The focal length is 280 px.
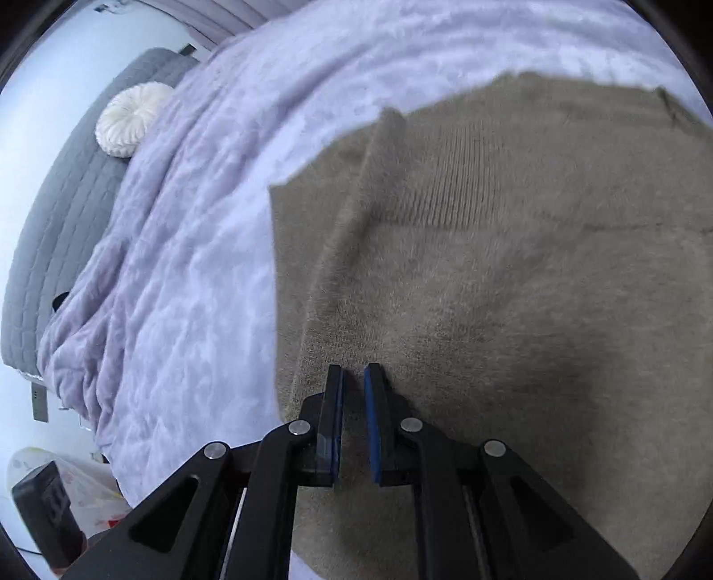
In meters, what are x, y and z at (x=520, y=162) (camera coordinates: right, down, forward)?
(0.087, -0.073, 0.107)

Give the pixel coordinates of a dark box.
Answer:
(45, 508)

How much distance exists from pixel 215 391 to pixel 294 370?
0.314 feet

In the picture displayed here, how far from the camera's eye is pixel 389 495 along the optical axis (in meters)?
0.098

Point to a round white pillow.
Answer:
[127,118]

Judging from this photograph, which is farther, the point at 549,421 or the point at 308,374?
the point at 308,374

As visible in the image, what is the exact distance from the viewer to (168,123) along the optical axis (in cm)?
54.8

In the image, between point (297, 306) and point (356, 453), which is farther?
point (297, 306)

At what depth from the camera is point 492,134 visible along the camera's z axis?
0.386ft

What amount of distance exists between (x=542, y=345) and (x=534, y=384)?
0.61 inches

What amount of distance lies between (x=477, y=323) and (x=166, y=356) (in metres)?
0.304

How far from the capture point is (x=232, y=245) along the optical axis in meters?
0.226

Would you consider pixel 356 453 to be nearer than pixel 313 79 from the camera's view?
Yes

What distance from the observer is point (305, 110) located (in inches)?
8.98

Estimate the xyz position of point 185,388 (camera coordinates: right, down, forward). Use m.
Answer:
(-0.156, 0.079, 0.217)

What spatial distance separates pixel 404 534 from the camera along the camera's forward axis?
3.48 inches

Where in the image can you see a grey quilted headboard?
(58,215)

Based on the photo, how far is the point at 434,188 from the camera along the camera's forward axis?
12.7cm

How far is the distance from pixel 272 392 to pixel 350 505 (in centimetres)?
8.2

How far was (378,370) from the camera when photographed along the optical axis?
0.359 ft
